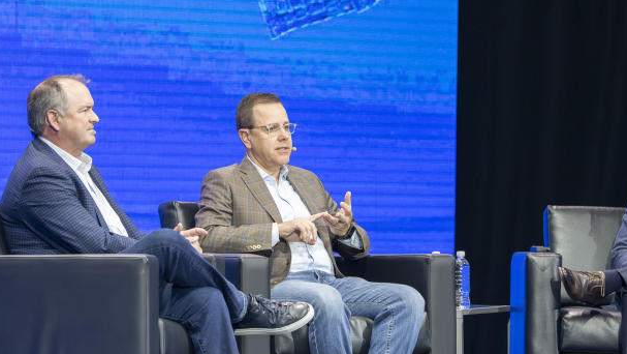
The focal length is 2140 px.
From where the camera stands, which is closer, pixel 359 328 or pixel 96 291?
pixel 96 291

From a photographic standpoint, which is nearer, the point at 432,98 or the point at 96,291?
the point at 96,291

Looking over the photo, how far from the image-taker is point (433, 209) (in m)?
10.4

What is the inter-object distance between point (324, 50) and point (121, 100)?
1.10 m

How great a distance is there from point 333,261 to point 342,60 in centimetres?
299

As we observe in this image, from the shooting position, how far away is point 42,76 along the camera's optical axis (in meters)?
9.41

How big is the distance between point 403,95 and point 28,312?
16.3 ft

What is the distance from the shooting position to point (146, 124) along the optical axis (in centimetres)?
968

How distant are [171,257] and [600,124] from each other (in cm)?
568

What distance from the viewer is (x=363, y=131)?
33.7 ft

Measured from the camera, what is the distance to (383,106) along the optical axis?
10318 millimetres

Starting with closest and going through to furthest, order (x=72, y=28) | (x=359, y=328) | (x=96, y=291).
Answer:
(x=96, y=291) → (x=359, y=328) → (x=72, y=28)

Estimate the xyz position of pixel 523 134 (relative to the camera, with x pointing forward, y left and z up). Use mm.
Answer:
(11109, -1089, 223)

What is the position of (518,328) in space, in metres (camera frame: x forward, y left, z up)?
(7.56, -0.72, -0.54)

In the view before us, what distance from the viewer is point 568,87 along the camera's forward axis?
11221 millimetres

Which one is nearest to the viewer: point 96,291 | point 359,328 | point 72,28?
point 96,291

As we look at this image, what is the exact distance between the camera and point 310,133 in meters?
10.1

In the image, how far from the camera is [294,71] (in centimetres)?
1005

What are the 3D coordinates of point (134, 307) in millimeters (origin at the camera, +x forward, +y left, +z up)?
(5537, 463, -338)

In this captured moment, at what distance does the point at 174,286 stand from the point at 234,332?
0.22 meters

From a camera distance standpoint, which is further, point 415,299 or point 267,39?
point 267,39

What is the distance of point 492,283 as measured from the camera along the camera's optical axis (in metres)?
11.0

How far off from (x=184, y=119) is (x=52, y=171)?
3.76 metres
